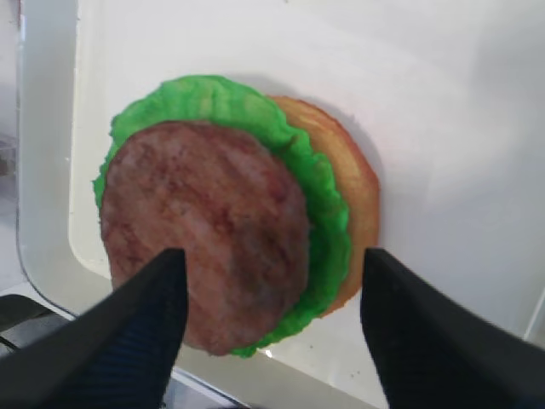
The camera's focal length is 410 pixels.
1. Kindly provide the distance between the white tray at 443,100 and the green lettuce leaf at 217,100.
8.3 cm.
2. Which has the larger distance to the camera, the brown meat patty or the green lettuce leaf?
The green lettuce leaf.
